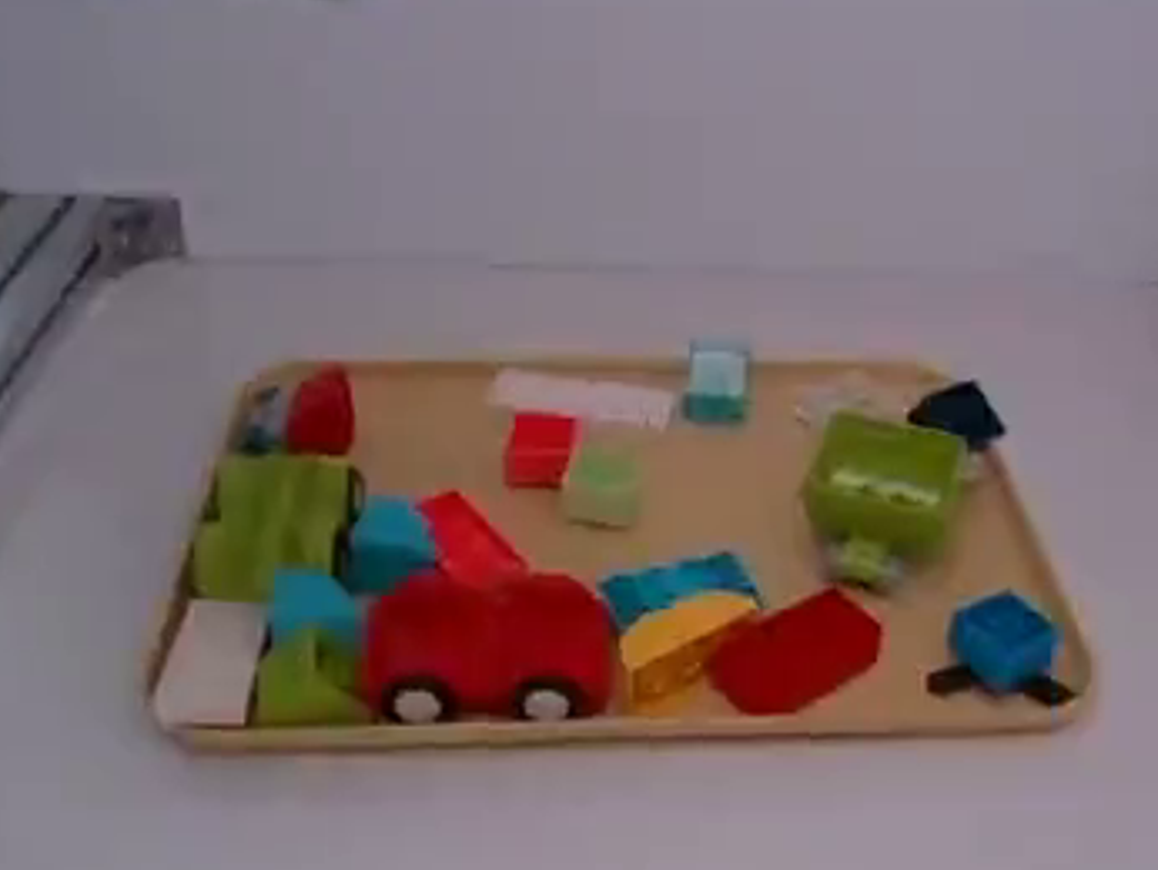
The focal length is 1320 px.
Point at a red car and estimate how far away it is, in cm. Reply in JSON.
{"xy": [520, 647], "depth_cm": 49.8}
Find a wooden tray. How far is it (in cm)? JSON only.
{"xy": [721, 486], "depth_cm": 63.5}
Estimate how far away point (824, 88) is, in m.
0.763
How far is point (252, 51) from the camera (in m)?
0.728
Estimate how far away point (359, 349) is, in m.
0.722
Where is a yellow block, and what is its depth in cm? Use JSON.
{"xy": [671, 640], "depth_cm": 50.4}
